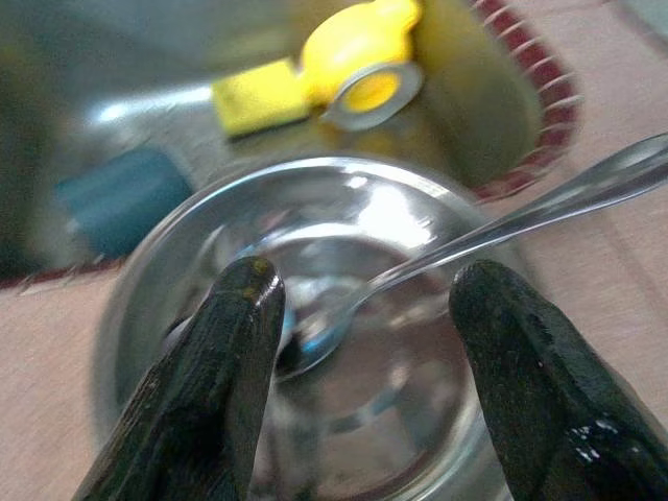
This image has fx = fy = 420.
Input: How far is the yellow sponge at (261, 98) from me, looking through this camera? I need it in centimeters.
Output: The yellow sponge at (261, 98) sits about 41.7 cm away.
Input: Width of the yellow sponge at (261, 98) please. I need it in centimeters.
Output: I'd say 8.6 cm.
